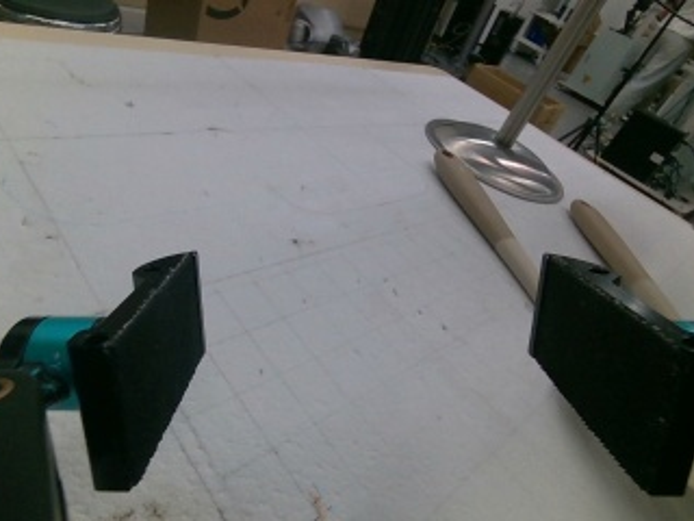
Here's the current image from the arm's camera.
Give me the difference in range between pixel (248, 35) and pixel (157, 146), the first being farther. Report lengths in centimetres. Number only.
153.7
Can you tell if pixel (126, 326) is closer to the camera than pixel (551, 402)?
yes
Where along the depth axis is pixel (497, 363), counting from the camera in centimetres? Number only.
23.8
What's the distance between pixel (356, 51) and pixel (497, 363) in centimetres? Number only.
269.6
